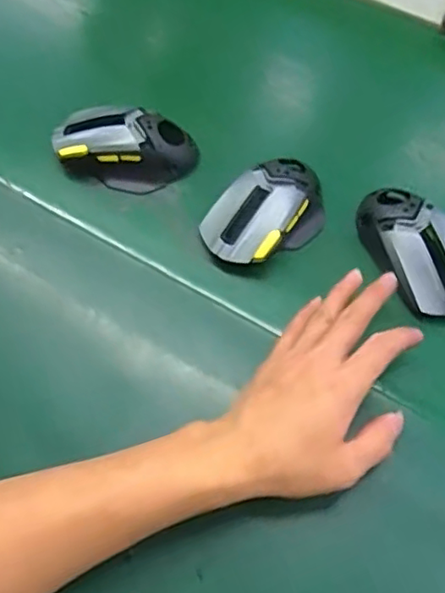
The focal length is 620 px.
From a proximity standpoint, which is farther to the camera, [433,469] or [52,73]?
[52,73]

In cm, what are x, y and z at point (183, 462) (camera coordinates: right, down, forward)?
(-2.2, 9.2, 36.1)

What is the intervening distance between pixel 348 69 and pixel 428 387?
21.44 inches

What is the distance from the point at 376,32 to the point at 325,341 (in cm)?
48.4

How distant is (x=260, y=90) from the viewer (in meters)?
0.96

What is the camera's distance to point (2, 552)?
1.098 feet

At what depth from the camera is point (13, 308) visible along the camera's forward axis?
486 millimetres

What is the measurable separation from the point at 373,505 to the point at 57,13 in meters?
0.80

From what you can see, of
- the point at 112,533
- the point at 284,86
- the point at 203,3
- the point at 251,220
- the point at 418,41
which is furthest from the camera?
the point at 284,86

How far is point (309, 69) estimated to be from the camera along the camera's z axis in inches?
34.83

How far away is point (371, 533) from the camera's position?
1.296 feet

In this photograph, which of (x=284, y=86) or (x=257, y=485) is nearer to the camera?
(x=257, y=485)

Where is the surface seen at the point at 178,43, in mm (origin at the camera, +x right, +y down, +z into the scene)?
(-68, -392, 915)

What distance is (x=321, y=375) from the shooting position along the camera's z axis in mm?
386

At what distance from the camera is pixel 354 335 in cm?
40.5

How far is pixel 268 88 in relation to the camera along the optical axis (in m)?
0.95

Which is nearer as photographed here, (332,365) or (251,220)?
(332,365)

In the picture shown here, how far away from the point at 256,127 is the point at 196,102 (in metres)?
0.11

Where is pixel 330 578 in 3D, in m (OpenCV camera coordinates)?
(0.064, 0.164, 0.385)

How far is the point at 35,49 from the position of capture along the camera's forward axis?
915mm

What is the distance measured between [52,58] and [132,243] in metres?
0.60

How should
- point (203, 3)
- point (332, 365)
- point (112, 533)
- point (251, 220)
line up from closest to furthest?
point (112, 533), point (332, 365), point (251, 220), point (203, 3)

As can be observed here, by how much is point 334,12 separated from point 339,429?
0.56 metres
